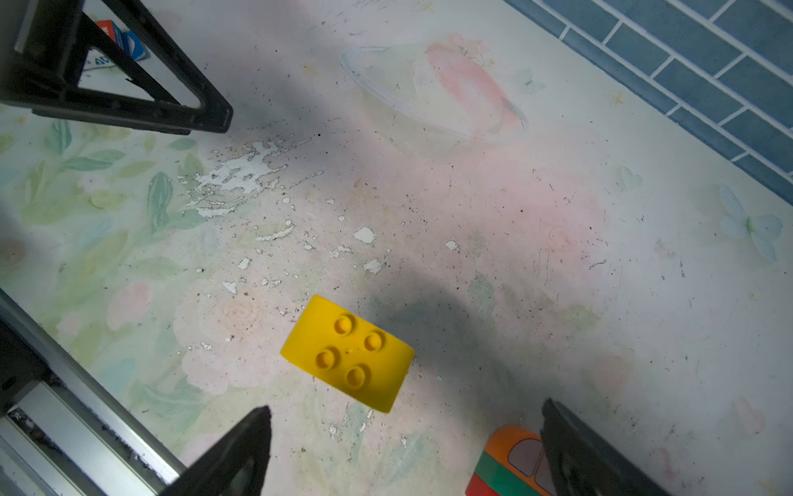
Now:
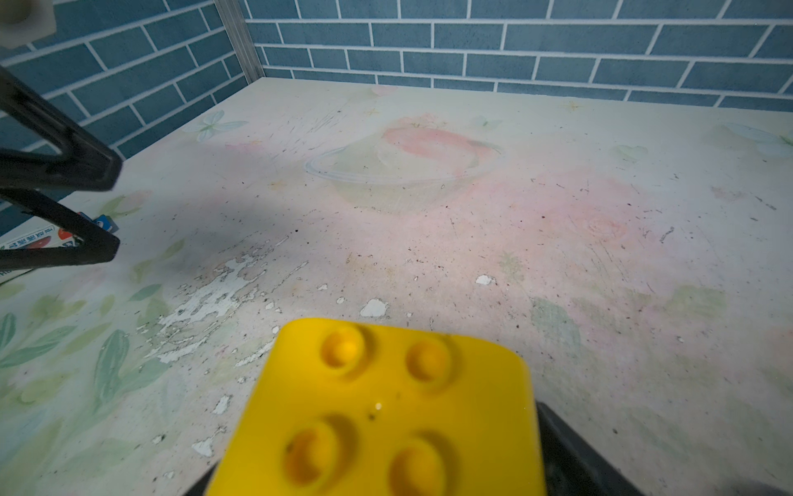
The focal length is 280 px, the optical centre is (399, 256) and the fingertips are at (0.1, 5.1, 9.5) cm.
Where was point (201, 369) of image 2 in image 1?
[230, 232]
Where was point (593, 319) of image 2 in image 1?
[507, 303]
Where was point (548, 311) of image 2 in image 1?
[483, 286]
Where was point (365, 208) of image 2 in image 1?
[384, 137]
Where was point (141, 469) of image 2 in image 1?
[188, 285]
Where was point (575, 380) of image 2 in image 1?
[475, 335]
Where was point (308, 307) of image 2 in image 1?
[316, 214]
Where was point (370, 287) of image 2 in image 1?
[367, 216]
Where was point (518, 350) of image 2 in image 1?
[450, 303]
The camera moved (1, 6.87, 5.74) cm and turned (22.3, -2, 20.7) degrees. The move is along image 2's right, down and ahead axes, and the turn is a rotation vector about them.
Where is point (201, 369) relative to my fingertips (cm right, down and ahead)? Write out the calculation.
In image 1: (230, 232)
Lens distortion: small
With the camera's turn undone = (230, 232) rotated by (-22.3, 2, -20.7) degrees = (252, 406)
Parallax in x = 252 − 201 = 51 px
Pixels from centre = 252 − 399 = -147 px
Depth = (focal length × move right − pixels from centre × move ahead) / parallax = (280 × 1 − (-147) × 5.74) / 51 = (280 − (-843.78)) / 51 = 1123.78 / 51 = 22.0 cm
Right of the camera ≈ -15.6 cm
Down from the camera ≈ 8.3 cm
Offset = (right, down, depth) − fingertips = (-15.6, 8.3, 22.0) − (0.1, 5.1, 9.5) = (-15.7, 3.2, 12.5) cm
Would the fingertips close on that exact spot? no
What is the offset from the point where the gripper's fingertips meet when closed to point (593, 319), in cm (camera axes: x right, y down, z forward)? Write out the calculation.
In image 1: (507, 303)
Lens distortion: small
With the camera's turn undone = (507, 303) rotated by (-22.3, 2, -20.7) degrees = (565, 376)
Parallax in y = 376 − 319 = 57 px
Pixels from centre = 376 − 256 = 120 px
Depth = (focal length × move down − pixels from centre × move ahead) / parallax = (280 × 6.87 − 120 × 5.74) / 57 = (1923.6 − 688.8) / 57 = 1234.8 / 57 = 21.7 cm
Right of the camera ≈ 15.0 cm
Down from the camera ≈ 4.5 cm
Offset = (right, down, depth) − fingertips = (15.0, 4.5, 21.7) − (0.1, 5.1, 9.5) = (14.9, -0.6, 12.2) cm
Would the fingertips close on that exact spot? no
